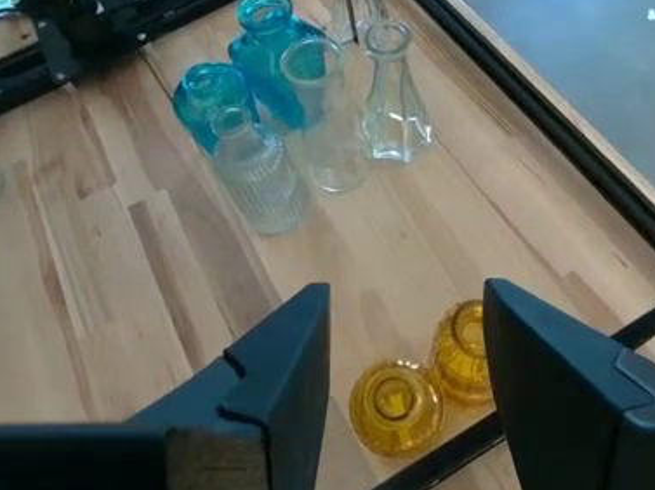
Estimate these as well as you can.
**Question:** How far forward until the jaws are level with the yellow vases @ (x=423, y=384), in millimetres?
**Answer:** About 184 mm.

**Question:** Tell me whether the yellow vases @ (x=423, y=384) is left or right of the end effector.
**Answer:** Right, judging by the image.

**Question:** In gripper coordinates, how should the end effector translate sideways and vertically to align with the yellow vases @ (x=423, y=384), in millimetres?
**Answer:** It's 30 mm right and 163 mm down in the gripper's frame.

